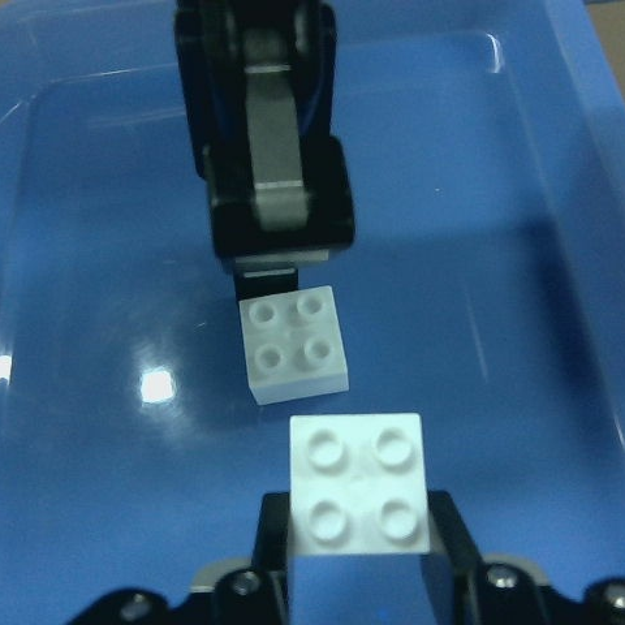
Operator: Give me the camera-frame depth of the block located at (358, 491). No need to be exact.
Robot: I'd estimate 14 centimeters.
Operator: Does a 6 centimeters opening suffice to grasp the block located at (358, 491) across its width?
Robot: Yes
